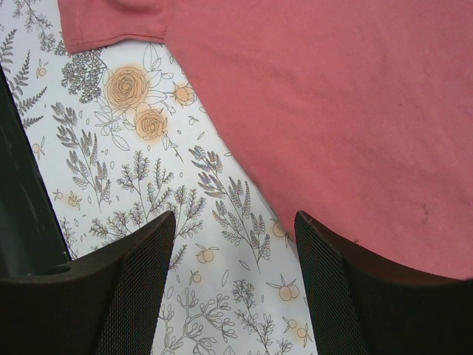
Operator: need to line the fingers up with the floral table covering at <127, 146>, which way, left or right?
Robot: left
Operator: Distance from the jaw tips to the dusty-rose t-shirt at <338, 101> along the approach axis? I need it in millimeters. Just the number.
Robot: 106
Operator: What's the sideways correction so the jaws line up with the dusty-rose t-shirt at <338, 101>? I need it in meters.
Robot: 0.078 right
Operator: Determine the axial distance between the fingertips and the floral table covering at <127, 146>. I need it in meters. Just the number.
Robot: 0.102
